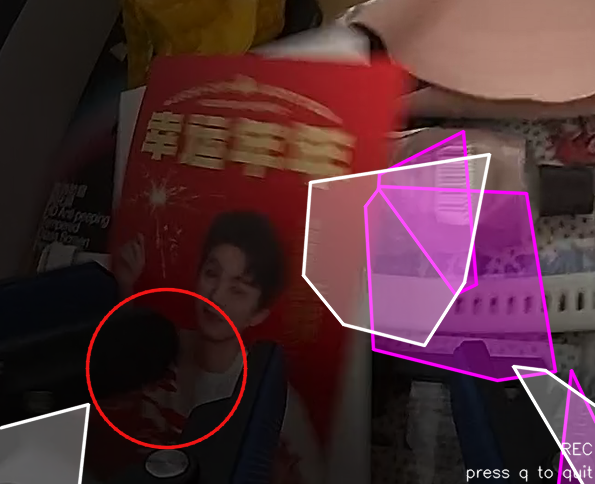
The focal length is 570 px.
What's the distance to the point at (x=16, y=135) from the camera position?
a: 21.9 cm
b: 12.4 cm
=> a
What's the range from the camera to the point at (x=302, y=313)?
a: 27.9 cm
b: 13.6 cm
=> b
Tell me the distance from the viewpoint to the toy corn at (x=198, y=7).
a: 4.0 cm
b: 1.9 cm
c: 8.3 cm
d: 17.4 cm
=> d
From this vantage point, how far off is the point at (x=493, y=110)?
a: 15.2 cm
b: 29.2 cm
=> a
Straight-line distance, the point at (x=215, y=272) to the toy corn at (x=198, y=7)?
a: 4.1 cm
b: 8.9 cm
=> b
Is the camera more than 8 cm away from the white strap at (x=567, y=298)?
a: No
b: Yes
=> b
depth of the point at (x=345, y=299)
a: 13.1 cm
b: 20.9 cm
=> a
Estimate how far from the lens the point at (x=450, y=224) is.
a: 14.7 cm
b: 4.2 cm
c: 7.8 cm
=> a
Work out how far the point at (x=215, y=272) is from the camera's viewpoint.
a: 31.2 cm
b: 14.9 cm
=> b
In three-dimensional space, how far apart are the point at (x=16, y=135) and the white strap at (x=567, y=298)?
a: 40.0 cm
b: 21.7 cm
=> b
